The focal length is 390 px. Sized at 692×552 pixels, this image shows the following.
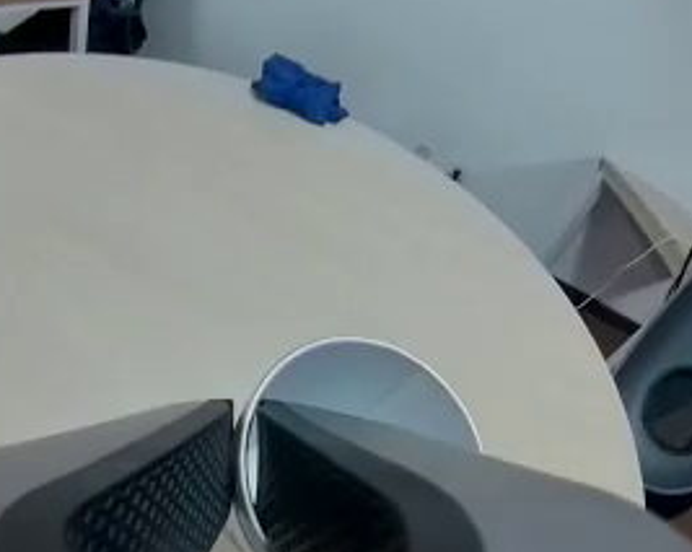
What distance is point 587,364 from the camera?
0.378 m

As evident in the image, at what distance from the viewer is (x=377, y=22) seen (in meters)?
1.370

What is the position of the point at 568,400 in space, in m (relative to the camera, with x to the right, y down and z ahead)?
(0.195, 0.110, 0.329)

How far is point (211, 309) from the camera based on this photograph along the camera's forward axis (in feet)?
0.834

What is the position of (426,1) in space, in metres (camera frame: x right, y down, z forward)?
(0.348, -1.022, 1.284)

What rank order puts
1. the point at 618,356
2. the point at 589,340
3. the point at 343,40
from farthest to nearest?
the point at 343,40 > the point at 618,356 > the point at 589,340

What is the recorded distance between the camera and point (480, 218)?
527mm

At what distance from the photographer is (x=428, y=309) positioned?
345 millimetres

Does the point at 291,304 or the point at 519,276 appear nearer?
the point at 291,304

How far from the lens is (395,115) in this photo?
5.189 ft

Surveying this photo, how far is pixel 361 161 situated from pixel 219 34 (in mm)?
1493

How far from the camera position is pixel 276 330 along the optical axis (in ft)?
0.869

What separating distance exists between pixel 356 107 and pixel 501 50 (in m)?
0.632

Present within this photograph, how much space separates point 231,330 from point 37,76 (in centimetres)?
47.9

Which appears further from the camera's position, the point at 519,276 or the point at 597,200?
the point at 597,200

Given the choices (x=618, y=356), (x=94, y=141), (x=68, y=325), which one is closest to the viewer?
(x=68, y=325)

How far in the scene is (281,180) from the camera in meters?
0.410

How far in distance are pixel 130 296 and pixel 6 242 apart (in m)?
0.105

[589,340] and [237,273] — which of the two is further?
[589,340]

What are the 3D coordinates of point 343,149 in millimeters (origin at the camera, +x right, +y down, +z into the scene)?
(0, -177, 532)

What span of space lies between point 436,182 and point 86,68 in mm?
559

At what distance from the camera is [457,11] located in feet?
4.207

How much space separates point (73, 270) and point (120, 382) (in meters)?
0.092
